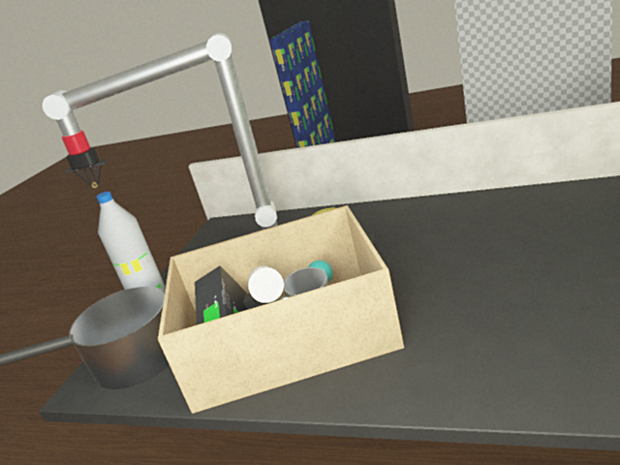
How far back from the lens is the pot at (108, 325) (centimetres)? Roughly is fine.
The distance from the camera to the pot at (108, 325) is 118 cm.
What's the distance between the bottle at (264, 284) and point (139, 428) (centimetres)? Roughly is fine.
Point (139, 428) lies at a distance from the bottle at (264, 284) of about 133 cm.
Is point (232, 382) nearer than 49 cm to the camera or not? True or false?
False
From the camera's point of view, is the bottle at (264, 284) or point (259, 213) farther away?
As for point (259, 213) and the bottle at (264, 284), the farther away is point (259, 213).
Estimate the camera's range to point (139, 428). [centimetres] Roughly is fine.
The camera sees point (139, 428) at a depth of 195 cm.
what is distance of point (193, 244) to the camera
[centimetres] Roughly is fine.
The z-distance from the camera to point (193, 244) is 159 cm.
